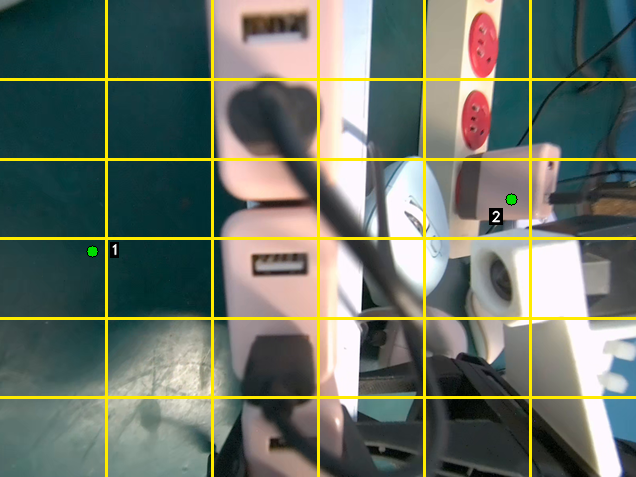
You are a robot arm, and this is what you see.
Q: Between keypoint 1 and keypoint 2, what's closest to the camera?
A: Keypoint 1
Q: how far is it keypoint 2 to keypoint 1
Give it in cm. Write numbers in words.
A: Twenty-two centimetres
